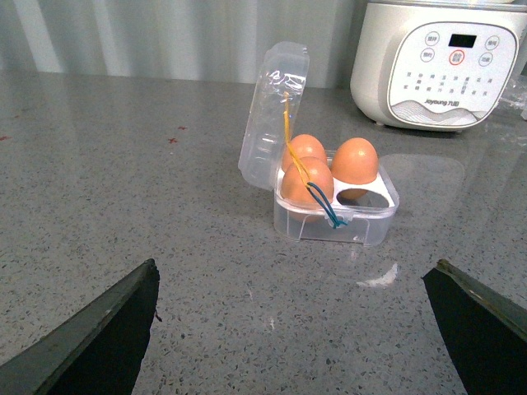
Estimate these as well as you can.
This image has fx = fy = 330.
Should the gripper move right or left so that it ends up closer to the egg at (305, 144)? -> right
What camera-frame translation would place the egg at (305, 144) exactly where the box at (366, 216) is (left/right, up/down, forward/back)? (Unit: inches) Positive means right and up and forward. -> (1.6, -2.4, -1.6)
